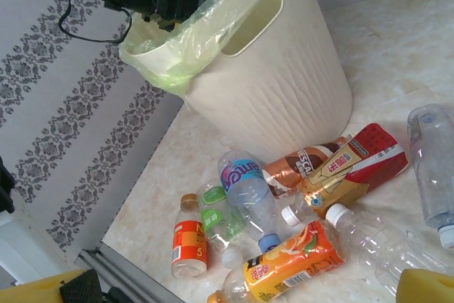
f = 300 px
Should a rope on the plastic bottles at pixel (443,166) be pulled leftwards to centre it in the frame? Yes
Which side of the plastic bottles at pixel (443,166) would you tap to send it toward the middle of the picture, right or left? Right
